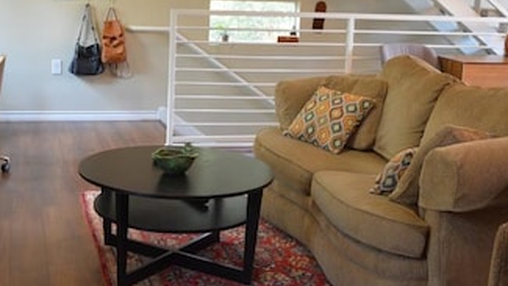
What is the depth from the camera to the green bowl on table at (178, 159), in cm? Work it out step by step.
Edges: (151, 159), (198, 154)
Physical size across the line of sight ≈ 21.1 cm
Apparent size = √((198 - 151)² + (159 - 154)²) = 47 px
Focal length ≈ 780 px
Distance from the camera = focal length × physical size / apparent size = 780 × 21.1 / 47 = 350.2 cm
